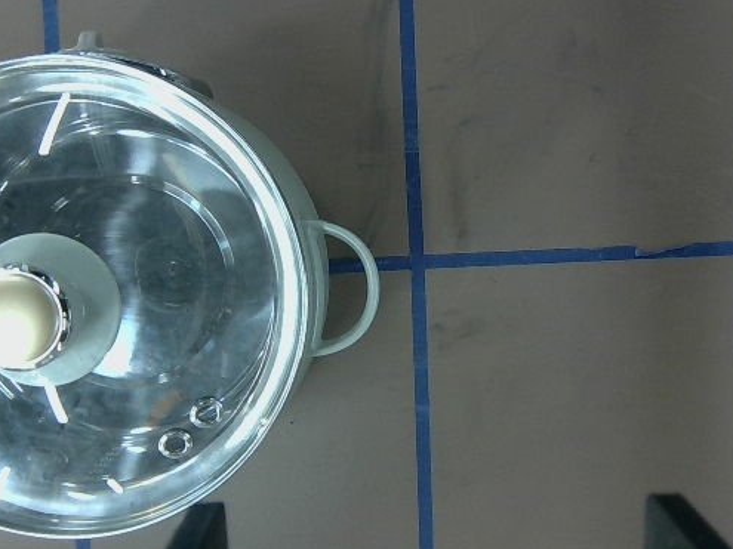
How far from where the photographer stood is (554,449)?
1.597ft

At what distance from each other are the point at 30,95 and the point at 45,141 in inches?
1.10

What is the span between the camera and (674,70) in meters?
0.462

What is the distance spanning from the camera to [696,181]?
0.469m

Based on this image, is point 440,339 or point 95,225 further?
point 440,339

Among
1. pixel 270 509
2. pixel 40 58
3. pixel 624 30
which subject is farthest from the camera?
pixel 270 509

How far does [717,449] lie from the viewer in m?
0.486

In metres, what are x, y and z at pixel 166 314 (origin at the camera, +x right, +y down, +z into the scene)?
(-0.110, 0.022, 0.382)

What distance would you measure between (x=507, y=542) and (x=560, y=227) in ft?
0.749

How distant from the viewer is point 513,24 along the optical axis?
460mm

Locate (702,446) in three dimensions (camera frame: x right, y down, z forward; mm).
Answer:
(240, 123, 486)

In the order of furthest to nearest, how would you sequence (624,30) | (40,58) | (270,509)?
(270,509) > (624,30) > (40,58)

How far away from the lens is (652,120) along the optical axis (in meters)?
0.465

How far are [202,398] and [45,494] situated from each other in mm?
94

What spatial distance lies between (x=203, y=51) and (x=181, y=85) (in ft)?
0.443

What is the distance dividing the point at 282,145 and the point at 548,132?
0.603 feet

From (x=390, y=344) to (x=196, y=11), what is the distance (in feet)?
0.865

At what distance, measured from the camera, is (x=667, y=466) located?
48.7 cm

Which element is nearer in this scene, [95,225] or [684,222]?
[95,225]

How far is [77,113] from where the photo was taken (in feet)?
1.175

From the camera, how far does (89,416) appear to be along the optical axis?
0.384 meters

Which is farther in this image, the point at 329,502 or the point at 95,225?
the point at 329,502

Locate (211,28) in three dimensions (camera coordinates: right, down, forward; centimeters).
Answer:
(-10.5, -16.7, 46.3)
